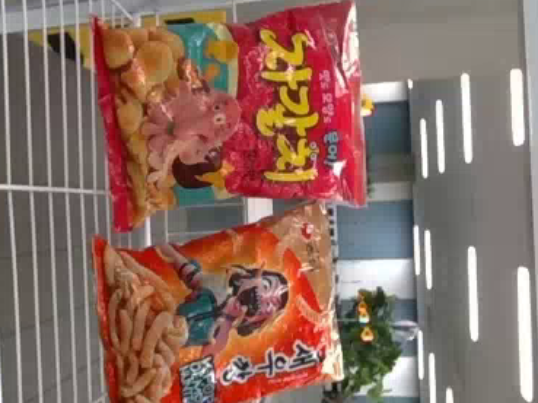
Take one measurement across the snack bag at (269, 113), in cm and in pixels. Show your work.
True size ≈ 21.0 cm
Endpoints: (105, 125), (359, 107)
Size in pixels = √((359 − 105)² + (125 − 107)²) = 255 px
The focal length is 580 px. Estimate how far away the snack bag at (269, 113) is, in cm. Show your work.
Depth = focal length × true size / size in pixels = 580 × 21.0 / 255 = 47.8 cm
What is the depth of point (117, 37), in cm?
44.4
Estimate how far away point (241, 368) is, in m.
0.470
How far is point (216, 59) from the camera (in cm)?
44.6
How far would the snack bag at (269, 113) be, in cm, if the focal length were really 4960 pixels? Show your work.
Depth = focal length × true size / size in pixels = 4960 × 21.0 / 255 = 408.5 cm
